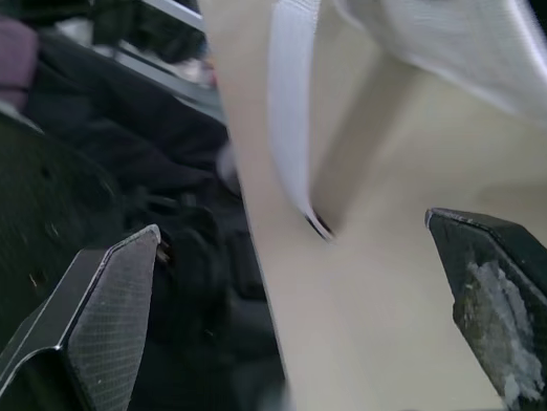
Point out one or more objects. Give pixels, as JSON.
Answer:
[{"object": "strap", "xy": [289, 101]}]

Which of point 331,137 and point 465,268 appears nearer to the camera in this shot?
point 465,268

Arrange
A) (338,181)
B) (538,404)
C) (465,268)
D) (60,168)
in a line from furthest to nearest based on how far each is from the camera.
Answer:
(60,168), (338,181), (465,268), (538,404)

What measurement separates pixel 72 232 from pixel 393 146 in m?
0.18

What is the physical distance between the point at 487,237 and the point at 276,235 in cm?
13.5

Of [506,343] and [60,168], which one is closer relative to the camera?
[506,343]

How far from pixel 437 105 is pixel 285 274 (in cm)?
10.0

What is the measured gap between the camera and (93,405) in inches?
2.58

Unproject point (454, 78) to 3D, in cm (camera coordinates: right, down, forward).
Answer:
(6.8, -4.8, 15.3)

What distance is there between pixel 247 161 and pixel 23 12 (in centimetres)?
22.0

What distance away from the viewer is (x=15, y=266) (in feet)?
0.67

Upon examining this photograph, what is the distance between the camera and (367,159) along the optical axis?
0.18 meters

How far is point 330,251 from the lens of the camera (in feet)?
0.60

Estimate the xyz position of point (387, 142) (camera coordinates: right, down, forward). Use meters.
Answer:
(0.048, -0.027, 0.173)

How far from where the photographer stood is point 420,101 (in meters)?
0.17

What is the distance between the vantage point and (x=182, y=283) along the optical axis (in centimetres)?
33.8

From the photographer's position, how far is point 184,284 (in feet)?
1.11

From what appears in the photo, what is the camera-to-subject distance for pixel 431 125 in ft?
0.52
